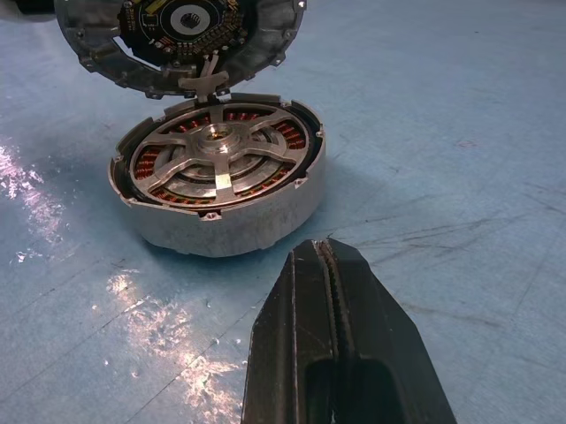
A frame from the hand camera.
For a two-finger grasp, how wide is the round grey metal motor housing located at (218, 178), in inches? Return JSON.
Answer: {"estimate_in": 3.3}
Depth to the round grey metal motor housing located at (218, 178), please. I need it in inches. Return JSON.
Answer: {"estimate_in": 5.7}
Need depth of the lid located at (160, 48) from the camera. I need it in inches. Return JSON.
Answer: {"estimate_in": 6.5}
